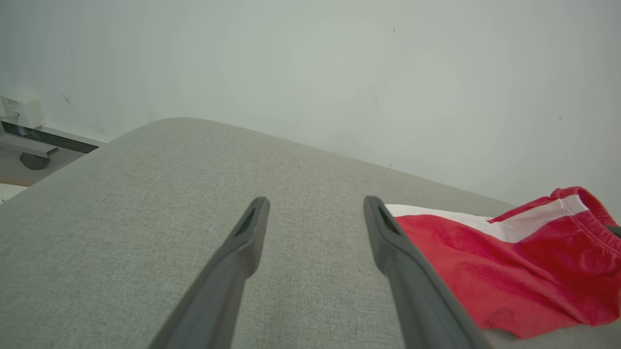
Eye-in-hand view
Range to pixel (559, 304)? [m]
~0.201 metres
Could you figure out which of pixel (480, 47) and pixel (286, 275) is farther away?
pixel (480, 47)
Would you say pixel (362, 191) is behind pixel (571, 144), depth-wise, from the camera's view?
no
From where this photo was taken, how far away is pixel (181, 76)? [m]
~0.633 metres
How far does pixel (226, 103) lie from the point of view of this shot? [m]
~0.659 metres
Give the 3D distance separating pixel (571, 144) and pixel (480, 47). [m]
~0.444 metres
